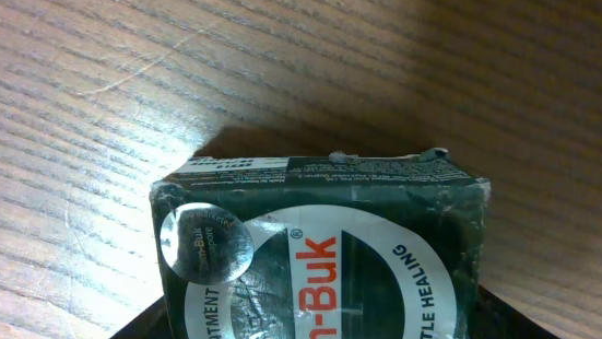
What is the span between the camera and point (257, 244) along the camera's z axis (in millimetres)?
66

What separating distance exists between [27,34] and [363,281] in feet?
0.294

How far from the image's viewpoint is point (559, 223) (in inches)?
3.53

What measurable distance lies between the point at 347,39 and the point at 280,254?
0.048 m

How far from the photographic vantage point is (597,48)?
78 millimetres

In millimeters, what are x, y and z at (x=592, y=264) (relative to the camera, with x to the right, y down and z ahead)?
(79, 25, 92)

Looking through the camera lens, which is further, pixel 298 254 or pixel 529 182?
pixel 529 182

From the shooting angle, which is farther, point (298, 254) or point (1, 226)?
point (1, 226)

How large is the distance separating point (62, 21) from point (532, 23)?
103 millimetres

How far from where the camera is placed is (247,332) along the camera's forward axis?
0.071 metres

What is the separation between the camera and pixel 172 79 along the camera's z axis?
0.268 ft

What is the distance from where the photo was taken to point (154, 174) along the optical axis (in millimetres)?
88

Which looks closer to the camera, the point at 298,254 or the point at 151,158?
the point at 298,254

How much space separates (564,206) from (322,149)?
2.51 inches

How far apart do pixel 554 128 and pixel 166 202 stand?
0.290 ft

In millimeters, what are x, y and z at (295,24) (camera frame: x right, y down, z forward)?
(-1, -32, 78)

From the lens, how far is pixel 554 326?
3.86 inches

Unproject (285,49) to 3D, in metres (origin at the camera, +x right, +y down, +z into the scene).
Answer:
(-0.003, -0.027, 0.079)

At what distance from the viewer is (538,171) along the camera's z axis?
86mm

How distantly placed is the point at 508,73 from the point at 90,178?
0.339ft

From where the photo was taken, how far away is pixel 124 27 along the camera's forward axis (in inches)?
3.10
